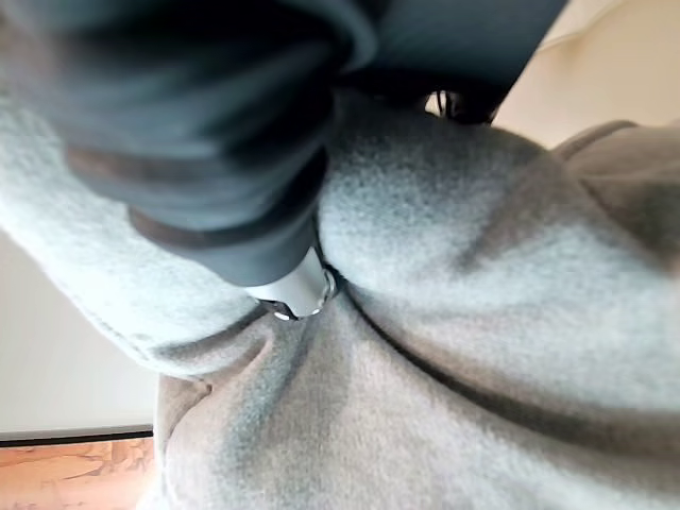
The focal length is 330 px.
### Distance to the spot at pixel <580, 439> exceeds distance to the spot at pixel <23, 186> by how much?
2.0 cm

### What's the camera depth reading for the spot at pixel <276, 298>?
9.4 cm

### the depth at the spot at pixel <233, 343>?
10.8 cm

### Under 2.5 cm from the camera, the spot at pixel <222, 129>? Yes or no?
No

